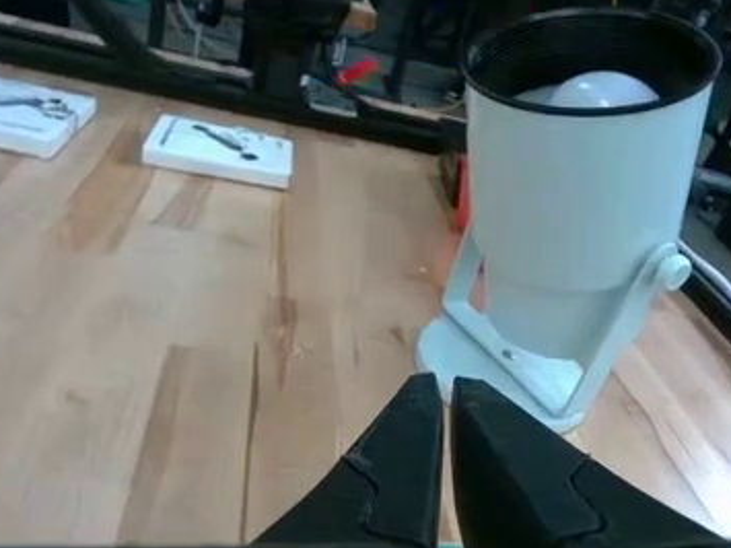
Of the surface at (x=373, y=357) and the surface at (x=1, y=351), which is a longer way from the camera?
The surface at (x=373, y=357)
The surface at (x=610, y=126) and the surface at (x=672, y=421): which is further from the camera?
The surface at (x=672, y=421)
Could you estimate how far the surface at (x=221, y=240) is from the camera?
Roughly 458 millimetres
